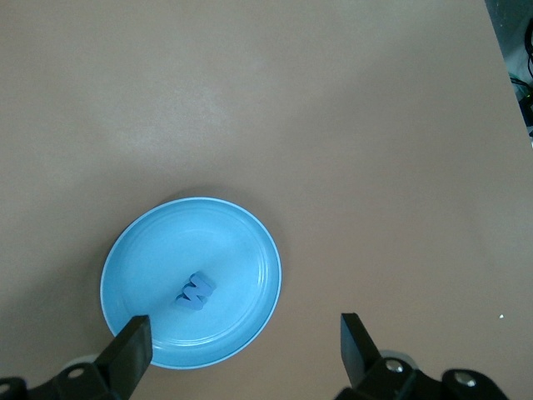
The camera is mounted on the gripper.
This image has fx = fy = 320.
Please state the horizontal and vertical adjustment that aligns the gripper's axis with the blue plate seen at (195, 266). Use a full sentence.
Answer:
The alignment correction needed for the blue plate seen at (195, 266) in the gripper's own frame is 0.072m left and 0.040m down.
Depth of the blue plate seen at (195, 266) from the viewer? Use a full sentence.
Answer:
The camera depth at the blue plate seen at (195, 266) is 0.375m.
